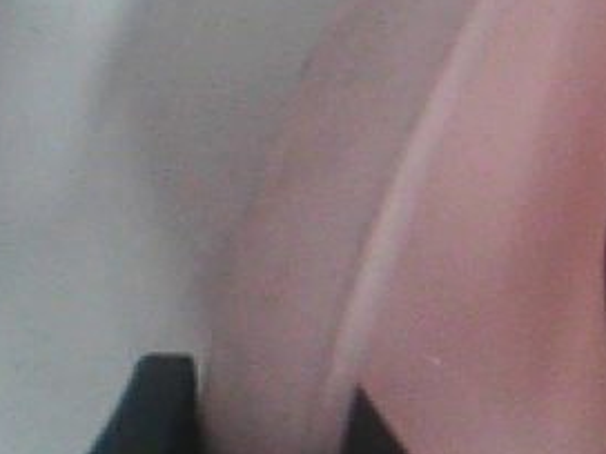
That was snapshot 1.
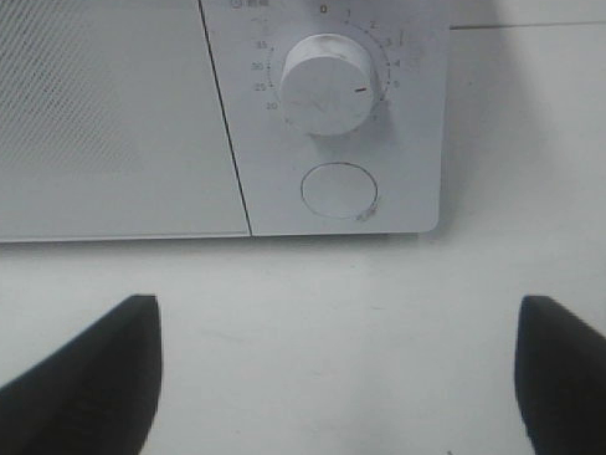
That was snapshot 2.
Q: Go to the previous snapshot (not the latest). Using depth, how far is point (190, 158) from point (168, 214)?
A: 1.0 centimetres
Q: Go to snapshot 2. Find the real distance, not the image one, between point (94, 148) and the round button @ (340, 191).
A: 11.3 centimetres
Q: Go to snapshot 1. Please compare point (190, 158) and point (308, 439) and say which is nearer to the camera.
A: Point (308, 439)
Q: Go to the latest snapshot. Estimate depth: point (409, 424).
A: 25.3 centimetres
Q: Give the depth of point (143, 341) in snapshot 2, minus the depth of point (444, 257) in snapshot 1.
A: -3.0 centimetres
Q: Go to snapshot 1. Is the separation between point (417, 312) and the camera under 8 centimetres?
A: No
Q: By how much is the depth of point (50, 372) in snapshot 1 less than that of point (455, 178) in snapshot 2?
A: 17.9 centimetres
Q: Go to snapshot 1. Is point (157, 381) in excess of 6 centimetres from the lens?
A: Yes
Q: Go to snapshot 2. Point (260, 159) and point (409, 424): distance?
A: 12.7 centimetres
